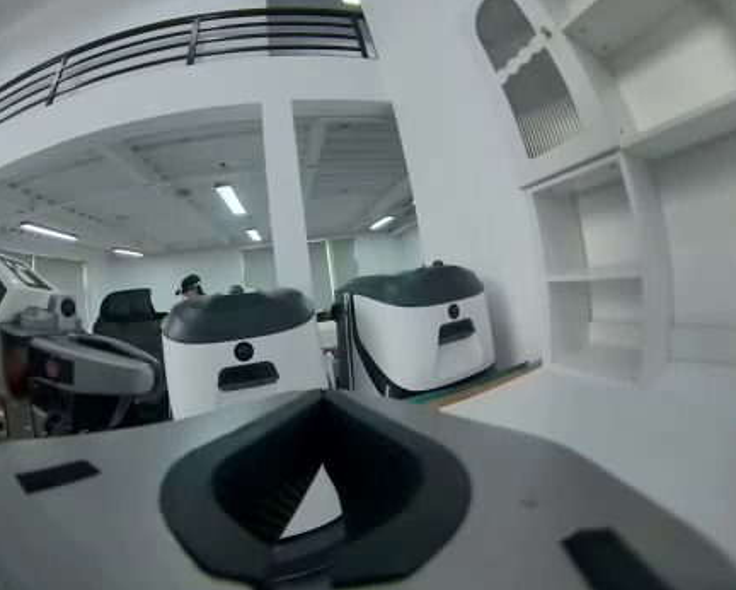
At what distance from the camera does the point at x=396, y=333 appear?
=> About 90.3 centimetres from the camera.
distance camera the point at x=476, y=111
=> It's about 99.7 centimetres away.
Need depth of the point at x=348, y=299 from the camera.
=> Approximately 110.9 centimetres.
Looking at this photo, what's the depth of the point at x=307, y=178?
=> Estimated at 304.0 centimetres.
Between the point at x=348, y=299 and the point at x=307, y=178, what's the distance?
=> They're about 255.8 centimetres apart.
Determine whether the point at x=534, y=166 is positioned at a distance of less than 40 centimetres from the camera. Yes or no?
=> No.
